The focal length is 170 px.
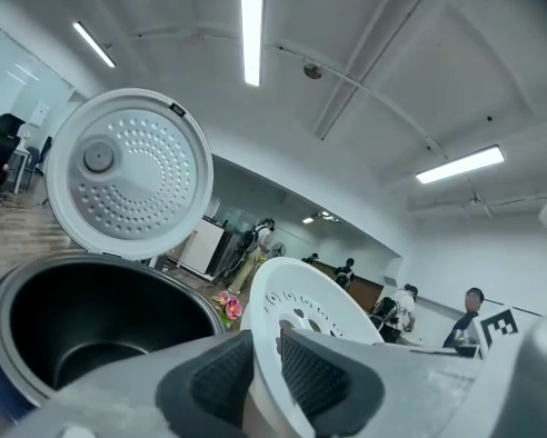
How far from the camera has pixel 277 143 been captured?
3028 millimetres

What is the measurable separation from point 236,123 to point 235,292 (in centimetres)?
310.4

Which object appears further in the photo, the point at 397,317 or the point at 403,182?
the point at 403,182

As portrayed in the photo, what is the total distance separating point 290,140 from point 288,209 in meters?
2.894

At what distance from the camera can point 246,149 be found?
9.712ft

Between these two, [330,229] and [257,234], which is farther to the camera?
[330,229]

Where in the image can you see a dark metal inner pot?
(96, 345)

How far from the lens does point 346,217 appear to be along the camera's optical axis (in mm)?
3037

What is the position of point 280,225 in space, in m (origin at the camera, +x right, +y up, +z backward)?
(0.246, -0.203, -5.655)

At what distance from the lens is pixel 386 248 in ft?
10.244

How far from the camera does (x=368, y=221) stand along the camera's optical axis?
307.7cm

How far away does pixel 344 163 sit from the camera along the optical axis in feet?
10.278

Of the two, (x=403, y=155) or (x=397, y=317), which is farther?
(x=403, y=155)

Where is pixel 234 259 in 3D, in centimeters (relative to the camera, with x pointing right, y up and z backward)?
(-70.0, -71.5, -286.7)

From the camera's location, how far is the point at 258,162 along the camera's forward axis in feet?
9.703

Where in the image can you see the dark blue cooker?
[68,322]

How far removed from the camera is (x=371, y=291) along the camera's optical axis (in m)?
3.475

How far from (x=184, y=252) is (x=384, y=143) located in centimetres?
383.6

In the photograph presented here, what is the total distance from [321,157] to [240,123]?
63.73 inches
